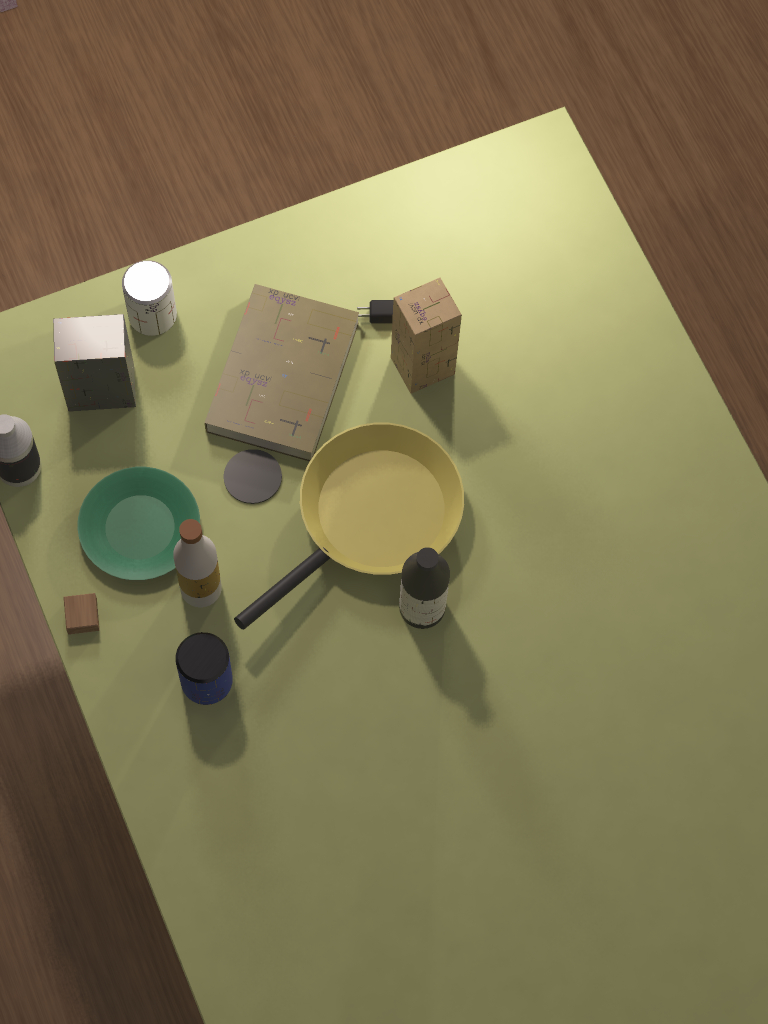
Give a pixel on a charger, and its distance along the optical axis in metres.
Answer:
(379, 311), 3.194 metres

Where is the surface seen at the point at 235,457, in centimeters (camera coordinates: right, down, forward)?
(-22.1, -8.1, 312.5)

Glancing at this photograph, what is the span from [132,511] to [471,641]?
53.3 centimetres

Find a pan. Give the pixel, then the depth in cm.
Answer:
[372, 504], 310.1 cm

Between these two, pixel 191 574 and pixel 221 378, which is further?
pixel 221 378

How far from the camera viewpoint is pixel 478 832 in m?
2.923

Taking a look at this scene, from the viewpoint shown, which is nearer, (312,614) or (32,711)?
(312,614)

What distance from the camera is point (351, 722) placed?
297.9cm

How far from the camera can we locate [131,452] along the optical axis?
3.129m

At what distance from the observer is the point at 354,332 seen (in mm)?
3208

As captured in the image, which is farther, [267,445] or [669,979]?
[267,445]

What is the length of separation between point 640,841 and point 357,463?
691 millimetres

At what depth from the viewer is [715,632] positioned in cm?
304.0

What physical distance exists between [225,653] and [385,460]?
0.418 meters

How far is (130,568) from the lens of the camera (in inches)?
119.95

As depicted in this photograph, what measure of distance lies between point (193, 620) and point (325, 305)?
0.528 metres

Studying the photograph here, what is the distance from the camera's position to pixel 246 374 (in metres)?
3.142

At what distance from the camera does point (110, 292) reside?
322.8 cm

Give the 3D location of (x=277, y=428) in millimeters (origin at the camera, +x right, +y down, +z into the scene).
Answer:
(-157, -123, 3110)
